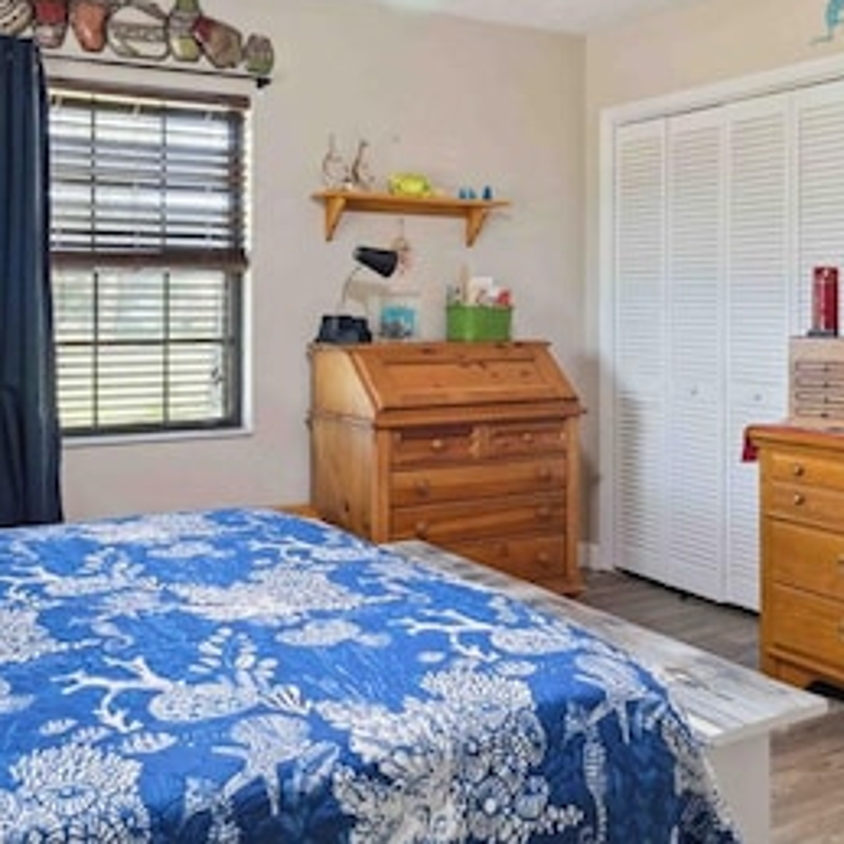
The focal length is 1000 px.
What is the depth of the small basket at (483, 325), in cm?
419.1
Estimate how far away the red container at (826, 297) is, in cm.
345.3
